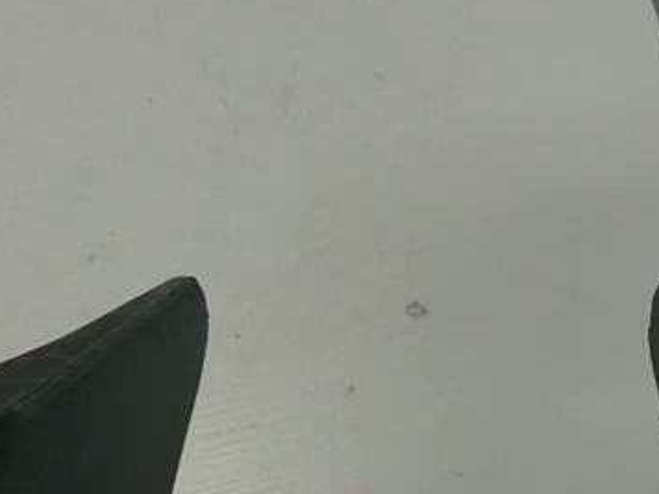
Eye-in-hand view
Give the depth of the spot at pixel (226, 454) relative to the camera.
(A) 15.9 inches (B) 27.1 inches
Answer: (A) 15.9 inches
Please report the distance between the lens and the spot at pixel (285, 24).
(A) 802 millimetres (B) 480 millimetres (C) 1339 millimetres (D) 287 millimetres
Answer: (B) 480 millimetres
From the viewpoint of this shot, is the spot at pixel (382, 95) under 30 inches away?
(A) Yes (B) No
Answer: (A) Yes
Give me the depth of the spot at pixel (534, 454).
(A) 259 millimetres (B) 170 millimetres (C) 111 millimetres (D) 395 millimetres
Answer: (D) 395 millimetres
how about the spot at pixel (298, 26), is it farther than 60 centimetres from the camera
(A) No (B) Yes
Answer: (A) No
